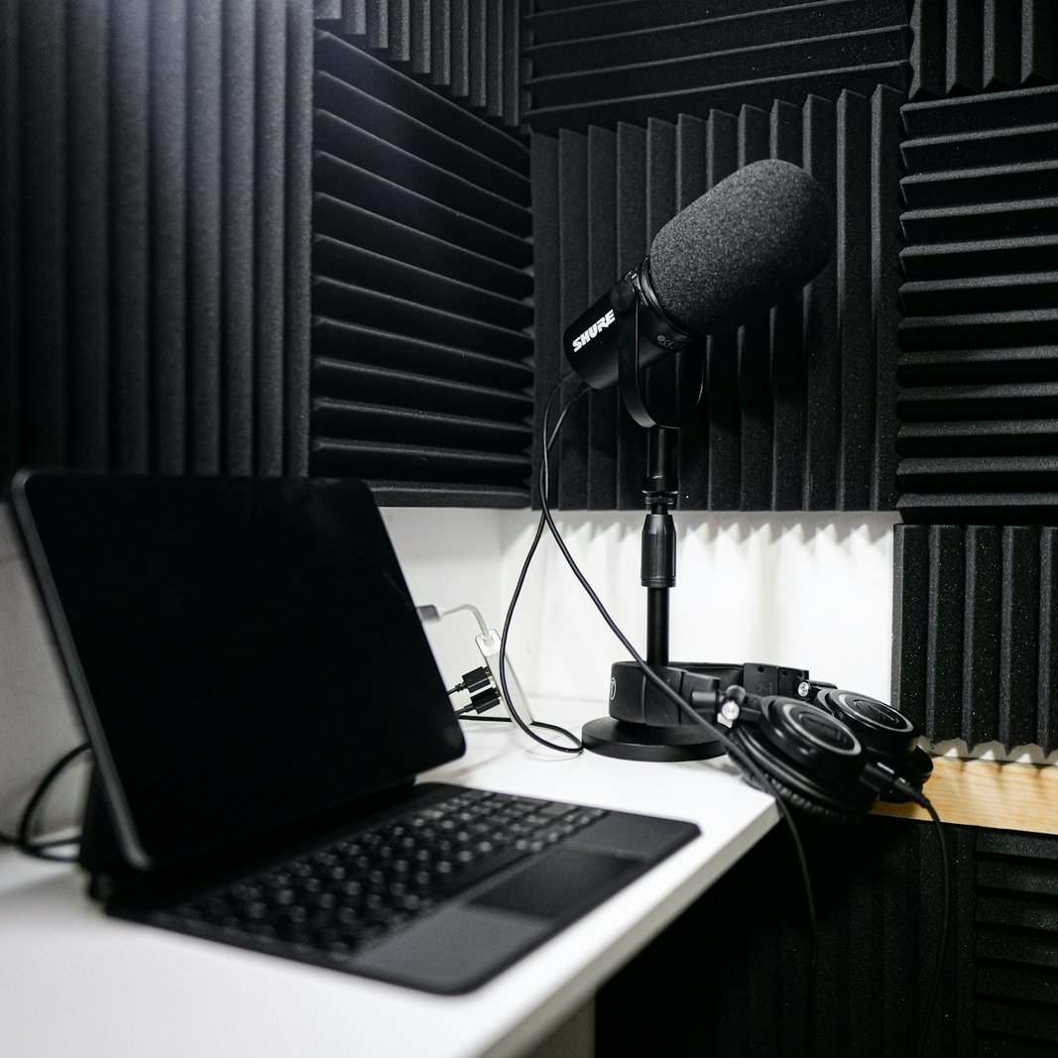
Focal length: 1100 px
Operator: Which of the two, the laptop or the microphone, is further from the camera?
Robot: microphone
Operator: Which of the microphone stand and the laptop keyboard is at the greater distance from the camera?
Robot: microphone stand
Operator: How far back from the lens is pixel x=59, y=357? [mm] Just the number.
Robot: 531
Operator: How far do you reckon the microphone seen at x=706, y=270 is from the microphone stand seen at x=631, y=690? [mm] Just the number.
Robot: 263
